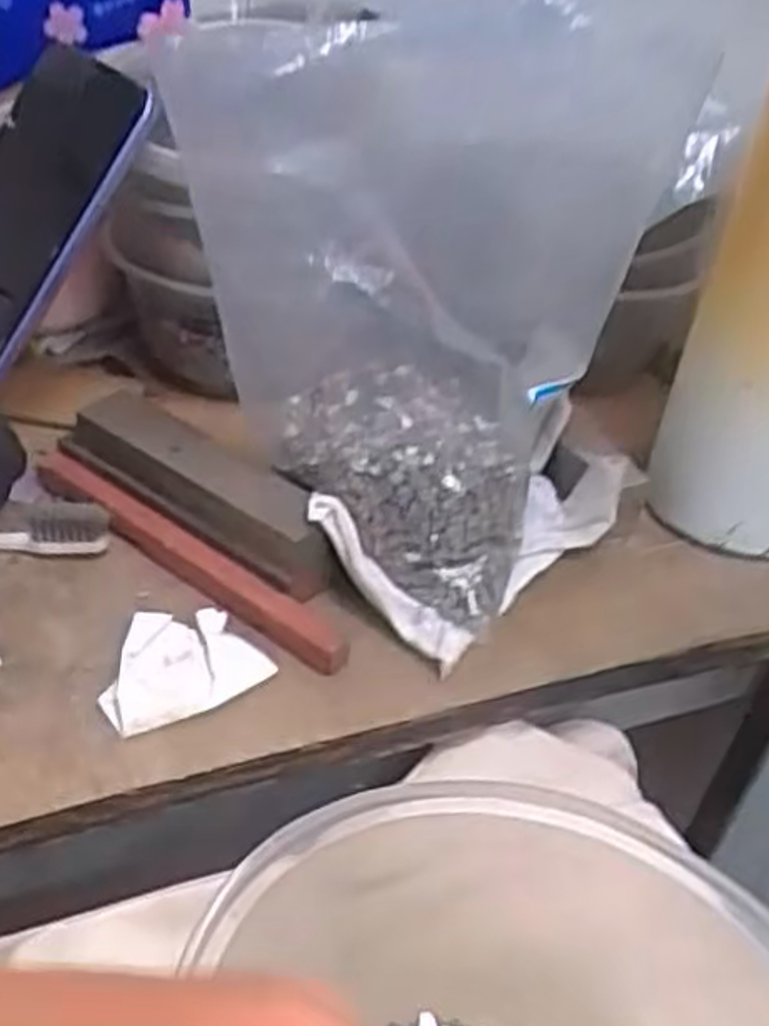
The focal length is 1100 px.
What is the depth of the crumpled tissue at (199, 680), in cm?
35.0
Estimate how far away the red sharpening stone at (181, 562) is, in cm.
38.7
